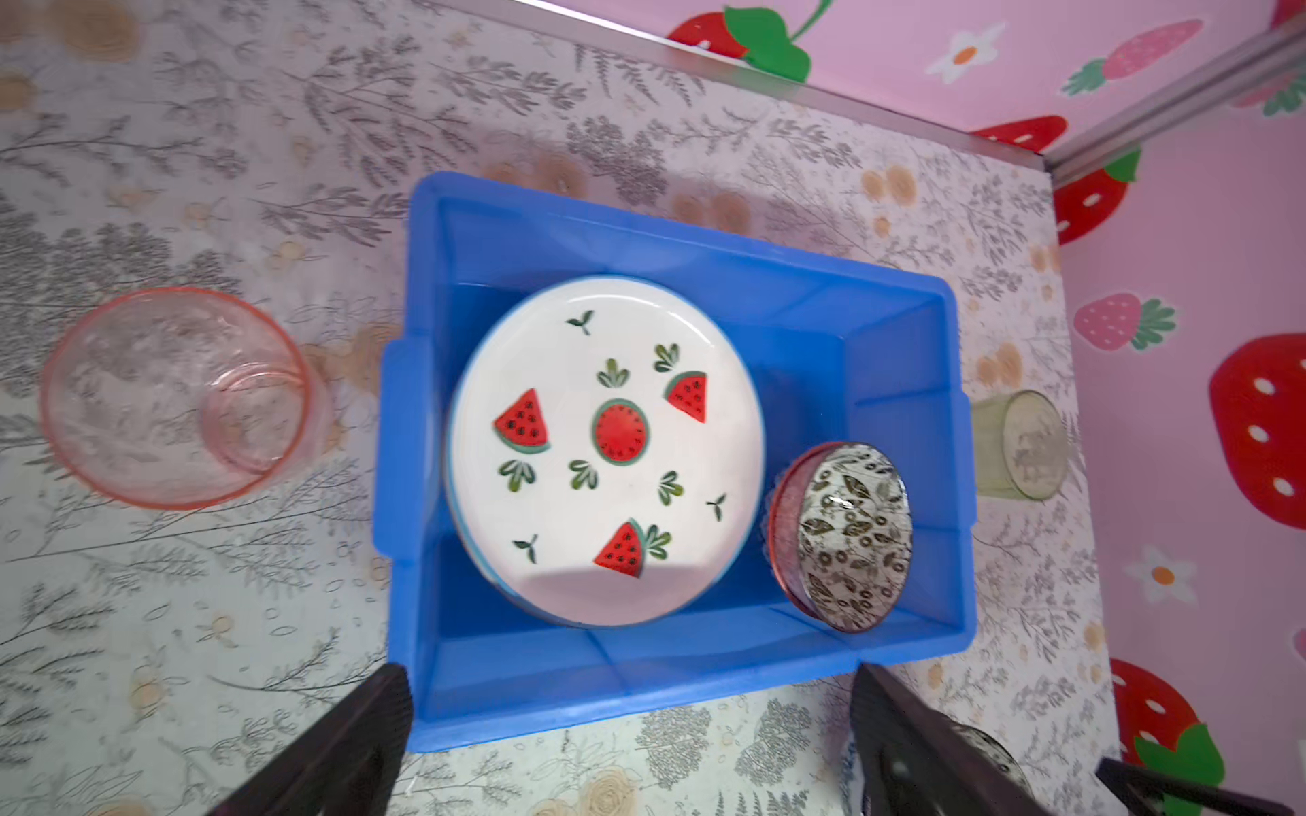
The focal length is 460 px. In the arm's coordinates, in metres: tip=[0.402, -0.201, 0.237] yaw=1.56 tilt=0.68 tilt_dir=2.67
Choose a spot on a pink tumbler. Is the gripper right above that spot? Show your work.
Pink tumbler: pixel (177, 395)
Where the gripper would land: (520, 564)
Offset right in the picture ≈ -0.180 m
Offset up in the picture ≈ 0.090 m
Picture right, in the arm's axes = (cos(yaw), sin(yaw)) = (cos(1.56), sin(1.56)) = (0.011, 1.000)
Picture up, in the arm's axes = (-sin(yaw), cos(yaw)) = (-1.000, 0.011)
Move = offset right × picture right + offset up × picture up = -0.180 × (0.011, 1.000) + 0.090 × (-1.000, 0.011) = (-0.092, -0.179) m
New position = tip + move = (0.402, -0.201) + (-0.092, -0.179) = (0.310, -0.380) m
Distance to move = √((-0.092)² + (-0.179)²) = 0.201 m
Lined up (within 0.02 m)? 0.201 ≥ 0.02, so no
